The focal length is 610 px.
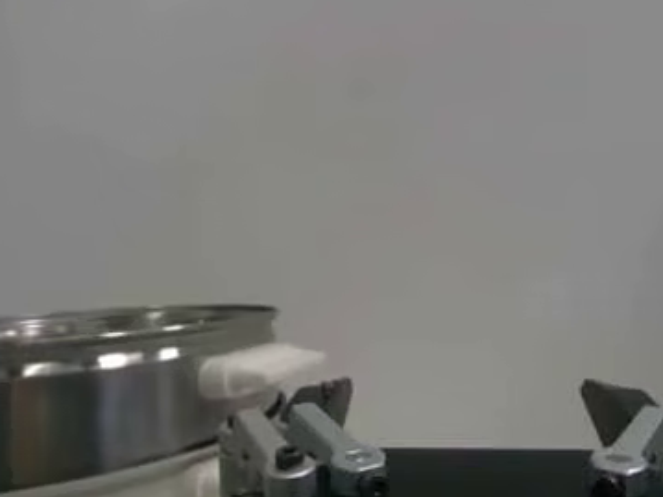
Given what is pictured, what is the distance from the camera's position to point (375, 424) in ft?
2.322

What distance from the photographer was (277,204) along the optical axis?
703 millimetres

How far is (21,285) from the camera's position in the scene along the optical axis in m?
0.750

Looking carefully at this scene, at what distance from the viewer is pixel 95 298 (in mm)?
740

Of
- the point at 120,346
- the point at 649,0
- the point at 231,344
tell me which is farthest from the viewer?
the point at 649,0

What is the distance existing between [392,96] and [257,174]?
0.171 meters

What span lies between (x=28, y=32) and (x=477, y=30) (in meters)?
0.477

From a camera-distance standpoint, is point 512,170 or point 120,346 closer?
point 120,346

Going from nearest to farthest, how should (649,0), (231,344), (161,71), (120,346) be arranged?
1. (120,346)
2. (231,344)
3. (649,0)
4. (161,71)

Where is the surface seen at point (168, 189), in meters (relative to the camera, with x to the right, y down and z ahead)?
(-0.174, -0.065, 0.715)

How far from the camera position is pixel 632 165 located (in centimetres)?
61.1

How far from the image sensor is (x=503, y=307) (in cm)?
65.9

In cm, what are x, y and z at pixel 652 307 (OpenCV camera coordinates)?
(34.6, 6.4, 61.3)

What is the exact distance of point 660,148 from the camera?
0.602 metres

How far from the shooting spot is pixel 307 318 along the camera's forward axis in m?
0.713

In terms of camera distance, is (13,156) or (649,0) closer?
(649,0)

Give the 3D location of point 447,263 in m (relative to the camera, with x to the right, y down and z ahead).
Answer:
(0.131, 0.016, 0.673)

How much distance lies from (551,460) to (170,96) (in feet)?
2.072

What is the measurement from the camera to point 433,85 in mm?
656

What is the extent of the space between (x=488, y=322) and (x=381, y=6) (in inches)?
14.19

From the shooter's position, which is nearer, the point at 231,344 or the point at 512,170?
the point at 231,344

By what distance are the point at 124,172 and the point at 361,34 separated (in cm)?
29.9

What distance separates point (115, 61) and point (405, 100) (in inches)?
12.29
